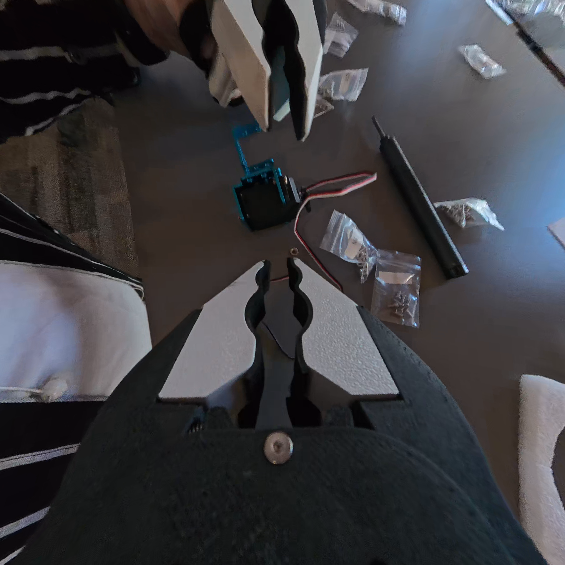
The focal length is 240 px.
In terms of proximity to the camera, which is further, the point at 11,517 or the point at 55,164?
the point at 55,164

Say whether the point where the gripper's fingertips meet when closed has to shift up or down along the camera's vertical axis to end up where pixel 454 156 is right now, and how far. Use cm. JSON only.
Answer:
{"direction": "up", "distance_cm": 12.8}

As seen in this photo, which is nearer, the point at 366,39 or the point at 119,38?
the point at 119,38

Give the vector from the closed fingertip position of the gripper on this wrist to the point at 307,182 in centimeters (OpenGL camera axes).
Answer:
(2.6, 8.5, -7.9)

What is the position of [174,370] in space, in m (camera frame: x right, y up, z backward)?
(-0.032, -0.026, -0.071)

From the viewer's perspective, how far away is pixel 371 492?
4.4 cm

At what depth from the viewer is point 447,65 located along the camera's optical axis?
31.9 cm

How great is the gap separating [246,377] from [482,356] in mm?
218

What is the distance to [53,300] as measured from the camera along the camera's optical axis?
19.0 centimetres

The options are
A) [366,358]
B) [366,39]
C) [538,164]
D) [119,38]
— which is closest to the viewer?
[366,358]

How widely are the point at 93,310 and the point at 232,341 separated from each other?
211 millimetres

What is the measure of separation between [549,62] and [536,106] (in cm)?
12.0

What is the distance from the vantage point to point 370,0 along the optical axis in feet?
1.104

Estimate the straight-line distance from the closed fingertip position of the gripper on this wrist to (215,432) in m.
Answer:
0.111

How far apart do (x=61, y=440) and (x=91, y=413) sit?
2.4 cm

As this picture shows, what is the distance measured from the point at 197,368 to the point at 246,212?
12.3 centimetres

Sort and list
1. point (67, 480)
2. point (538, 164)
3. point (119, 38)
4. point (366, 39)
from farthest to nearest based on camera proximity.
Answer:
1. point (366, 39)
2. point (538, 164)
3. point (119, 38)
4. point (67, 480)

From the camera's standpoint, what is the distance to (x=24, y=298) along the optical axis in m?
0.173

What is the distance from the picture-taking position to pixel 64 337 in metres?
0.184

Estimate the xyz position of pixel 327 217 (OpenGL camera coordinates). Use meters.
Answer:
(0.042, 0.061, -0.222)

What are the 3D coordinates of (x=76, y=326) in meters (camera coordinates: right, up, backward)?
(-0.171, -0.037, -0.197)

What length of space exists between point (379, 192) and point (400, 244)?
0.195 feet

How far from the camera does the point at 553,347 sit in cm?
20.5

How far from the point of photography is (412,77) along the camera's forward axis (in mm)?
303

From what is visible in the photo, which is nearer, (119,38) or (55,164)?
(119,38)

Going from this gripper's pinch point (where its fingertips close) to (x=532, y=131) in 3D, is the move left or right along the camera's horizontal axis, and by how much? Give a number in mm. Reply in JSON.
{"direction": "right", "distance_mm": 313}

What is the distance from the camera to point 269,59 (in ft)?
0.573
